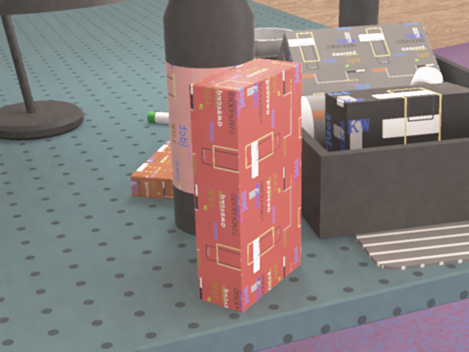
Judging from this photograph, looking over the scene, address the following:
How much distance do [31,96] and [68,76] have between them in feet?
0.860

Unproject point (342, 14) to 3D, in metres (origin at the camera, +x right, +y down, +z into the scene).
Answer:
(0.160, -0.239, 1.134)

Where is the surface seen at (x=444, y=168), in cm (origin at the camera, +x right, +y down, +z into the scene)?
(18.0, -0.7, 65.6)

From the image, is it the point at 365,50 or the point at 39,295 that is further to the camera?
the point at 365,50

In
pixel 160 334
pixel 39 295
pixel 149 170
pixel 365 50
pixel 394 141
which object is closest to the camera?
pixel 160 334

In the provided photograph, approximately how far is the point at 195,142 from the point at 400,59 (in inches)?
17.86

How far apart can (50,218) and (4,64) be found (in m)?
0.697

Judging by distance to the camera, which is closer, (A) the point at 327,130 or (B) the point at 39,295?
(B) the point at 39,295

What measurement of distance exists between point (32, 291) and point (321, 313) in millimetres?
221

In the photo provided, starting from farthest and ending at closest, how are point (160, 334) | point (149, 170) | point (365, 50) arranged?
point (365, 50) > point (149, 170) > point (160, 334)

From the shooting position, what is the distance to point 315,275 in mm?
601

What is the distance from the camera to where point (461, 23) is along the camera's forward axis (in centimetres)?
560.7

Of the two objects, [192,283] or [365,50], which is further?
[365,50]

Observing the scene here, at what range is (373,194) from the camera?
0.650 metres

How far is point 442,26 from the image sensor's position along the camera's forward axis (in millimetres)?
5501

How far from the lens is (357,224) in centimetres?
65.7

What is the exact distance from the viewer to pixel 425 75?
2.634 feet

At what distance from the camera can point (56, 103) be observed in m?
1.017

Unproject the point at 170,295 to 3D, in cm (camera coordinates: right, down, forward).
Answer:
(-4.8, 9.0, 57.8)

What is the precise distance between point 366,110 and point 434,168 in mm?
87

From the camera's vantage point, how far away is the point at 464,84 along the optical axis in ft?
2.911

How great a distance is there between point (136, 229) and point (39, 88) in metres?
0.555

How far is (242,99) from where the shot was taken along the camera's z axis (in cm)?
49.8
